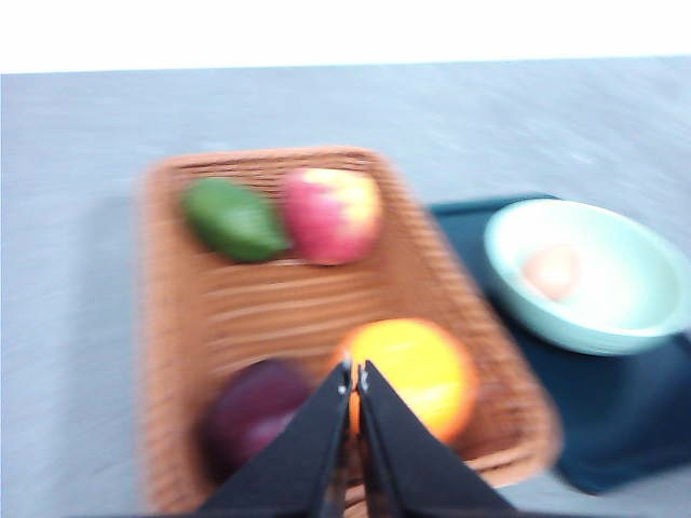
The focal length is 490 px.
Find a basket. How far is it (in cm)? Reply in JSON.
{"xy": [221, 315], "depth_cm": 34.4}
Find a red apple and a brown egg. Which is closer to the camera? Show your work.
Red apple: pixel (332, 205), depth ≈ 34.5 cm
Brown egg: pixel (553, 269), depth ≈ 39.3 cm
Compare the depths: 34.5 < 39.3
Answer: red apple
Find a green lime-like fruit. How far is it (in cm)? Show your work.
Pixel: (233, 218)
Endpoints: (183, 197), (288, 245)
Span in pixels = sqrt((288 - 183)^2 + (245 - 197)^2) = 115 px
Real span ≈ 8.4 cm
Depth = focal length * real span / span in pixels = 490 * 8.4 / 115 = 35.8 cm
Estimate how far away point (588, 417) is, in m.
0.327
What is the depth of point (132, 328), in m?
0.344
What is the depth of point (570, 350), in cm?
36.9
